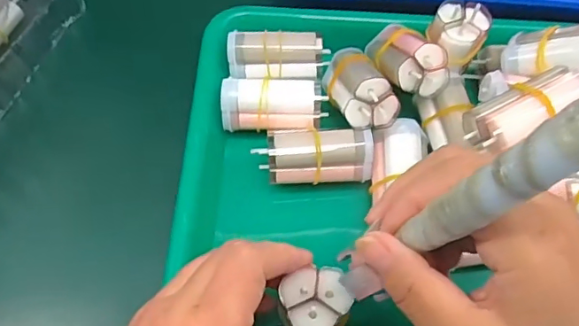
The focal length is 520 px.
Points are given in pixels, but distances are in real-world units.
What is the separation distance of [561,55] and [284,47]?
172mm

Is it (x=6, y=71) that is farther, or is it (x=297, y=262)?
(x=6, y=71)

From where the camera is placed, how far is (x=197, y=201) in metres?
0.322

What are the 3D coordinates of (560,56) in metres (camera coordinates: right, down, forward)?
(0.158, -0.062, 0.296)

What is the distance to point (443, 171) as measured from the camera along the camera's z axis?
202 mm

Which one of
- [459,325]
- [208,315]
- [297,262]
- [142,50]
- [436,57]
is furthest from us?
[142,50]

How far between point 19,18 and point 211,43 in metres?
0.151

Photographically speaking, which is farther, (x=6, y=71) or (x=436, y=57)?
(x=6, y=71)

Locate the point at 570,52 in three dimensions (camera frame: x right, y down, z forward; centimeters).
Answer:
(16.2, -6.3, 29.2)

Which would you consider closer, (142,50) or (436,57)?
(436,57)

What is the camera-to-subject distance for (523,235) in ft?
0.584

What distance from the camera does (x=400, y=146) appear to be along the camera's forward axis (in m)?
0.319

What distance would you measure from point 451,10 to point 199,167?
0.618 feet

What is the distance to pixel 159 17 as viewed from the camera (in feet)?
1.707

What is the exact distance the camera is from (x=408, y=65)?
12.50 inches

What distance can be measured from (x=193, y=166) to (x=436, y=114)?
0.160m

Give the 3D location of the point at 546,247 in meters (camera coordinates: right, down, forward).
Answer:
(0.089, 0.029, 0.178)

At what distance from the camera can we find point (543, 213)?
7.43 inches

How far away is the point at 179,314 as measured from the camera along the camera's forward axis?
224mm

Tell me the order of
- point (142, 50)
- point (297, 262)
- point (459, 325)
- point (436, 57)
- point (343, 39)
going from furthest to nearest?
point (142, 50)
point (343, 39)
point (436, 57)
point (297, 262)
point (459, 325)

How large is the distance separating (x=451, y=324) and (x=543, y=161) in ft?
0.265

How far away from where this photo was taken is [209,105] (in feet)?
1.138

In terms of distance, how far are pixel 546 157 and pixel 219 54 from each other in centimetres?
25.7
